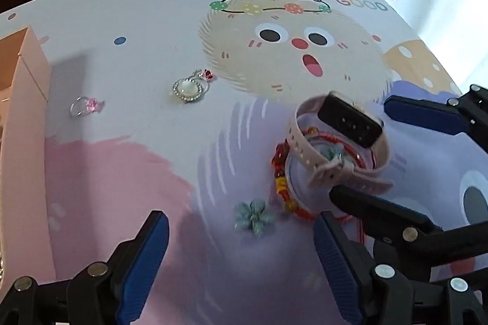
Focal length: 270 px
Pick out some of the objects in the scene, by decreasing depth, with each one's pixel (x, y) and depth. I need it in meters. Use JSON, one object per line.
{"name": "pink gem ring", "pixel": [192, 88], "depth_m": 0.180}
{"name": "pink gem ring", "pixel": [83, 106], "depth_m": 0.168}
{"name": "red beaded bracelet", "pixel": [278, 162], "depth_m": 0.156}

